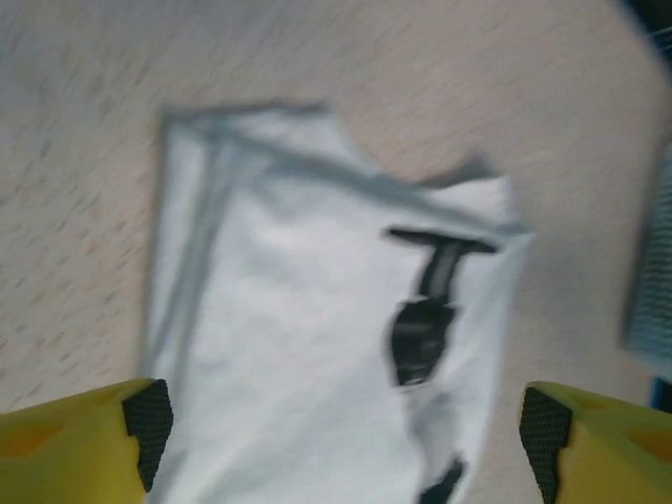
Find out if the spot at (630, 308) is farther than 1000 mm from the camera
no

Find out if the spot at (375, 194) is farther than 120 mm from the camera
yes

Find out if the spot at (98, 434) is farther than 200 mm from the camera
no

Find out if the spot at (84, 379) is farther than 100 mm from the camera
yes

Find out if the spot at (447, 390) is farther than 200 mm from the camera
yes

Find out if the spot at (638, 137) is farther than 260 mm from the camera
yes

Find the depth of the spot at (75, 38). Report lengths in mm.
159

